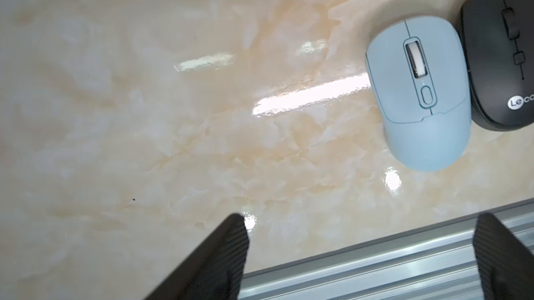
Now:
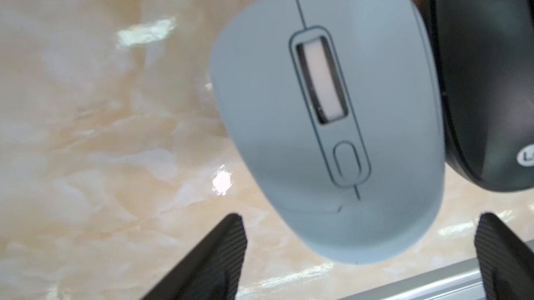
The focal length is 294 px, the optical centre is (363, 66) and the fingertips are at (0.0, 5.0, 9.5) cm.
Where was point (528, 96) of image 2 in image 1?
[509, 70]
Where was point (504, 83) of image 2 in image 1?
[496, 64]
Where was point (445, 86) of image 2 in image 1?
[469, 66]
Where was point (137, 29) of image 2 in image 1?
[327, 41]
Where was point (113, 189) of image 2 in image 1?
[293, 128]
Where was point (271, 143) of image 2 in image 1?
[393, 85]
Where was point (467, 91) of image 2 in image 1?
[479, 68]
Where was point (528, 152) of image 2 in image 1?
[513, 101]
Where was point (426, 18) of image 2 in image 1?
[459, 34]
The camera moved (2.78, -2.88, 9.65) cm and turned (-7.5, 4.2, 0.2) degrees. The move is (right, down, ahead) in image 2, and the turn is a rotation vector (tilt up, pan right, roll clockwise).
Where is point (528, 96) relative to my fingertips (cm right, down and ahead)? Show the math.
Same point in image 1: (509, 70)
Lens distortion: small
Without the rotation = (509, 70) rotated by (7.5, -4.2, -0.2) degrees = (484, 31)
Parallax in y = 31 - 96 = -65 px
Pixels from centre = 31 - 66 = -35 px
Depth = (focal length × move down - pixels from centre × move ahead) / parallax = (294 × (-2.88) - (-35) × 9.65) / (-65) = (-846.72 - (-337.75)) / (-65) = -508.97 / (-65) = 7.8 cm
Right of the camera = (x - centre x) × depth / focal length = (528 - 363) × 7.8 / 294 = 4.4 cm
Down from the camera = (y - centre y) × depth / focal length = (96 - 66) × 7.8 / 294 = 0.8 cm
Offset = (right, down, depth) - fingertips = (4.4, 0.8, 7.8) - (0.0, 5.0, 9.5) = (4.4, -4.2, -1.7) cm
Between the fingers? no
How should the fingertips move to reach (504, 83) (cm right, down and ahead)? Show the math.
Same point in image 1: (496, 64)
Lens distortion: small
Without the rotation = (496, 64) rotated by (7.5, -4.2, -0.2) degrees = (472, 25)
Parallax in y = 25 - 83 = -58 px
Pixels from centre = 25 - 66 = -41 px
Depth = (focal length × move down - pixels from centre × move ahead) / parallax = (294 × (-2.88) - (-41) × 9.65) / (-58) = (-846.72 - (-395.65)) / (-58) = -451.07 / (-58) = 7.8 cm
Right of the camera = (x - centre x) × depth / focal length = (504 - 363) × 7.8 / 294 = 3.7 cm
Down from the camera = (y - centre y) × depth / focal length = (83 - 66) × 7.8 / 294 = 0.5 cm
Offset = (right, down, depth) - fingertips = (3.7, 0.5, 7.8) - (0.0, 5.0, 9.5) = (3.7, -4.5, -1.7) cm
Between the fingers? no
